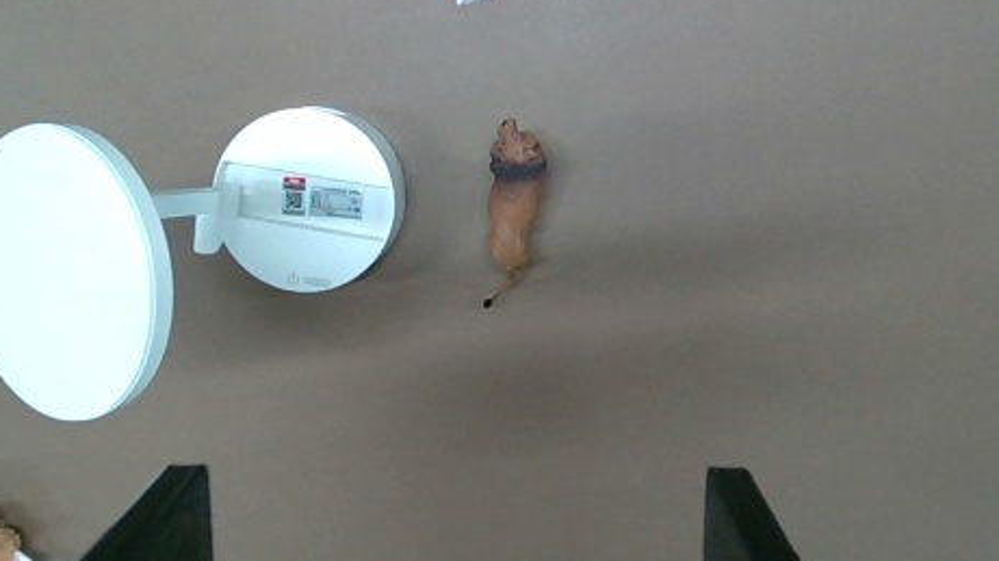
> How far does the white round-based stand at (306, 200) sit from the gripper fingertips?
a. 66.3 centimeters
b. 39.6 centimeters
b
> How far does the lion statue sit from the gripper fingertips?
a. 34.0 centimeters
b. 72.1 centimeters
a
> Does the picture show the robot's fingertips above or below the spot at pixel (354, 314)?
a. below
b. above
a
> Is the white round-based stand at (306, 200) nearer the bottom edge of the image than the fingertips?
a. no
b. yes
a
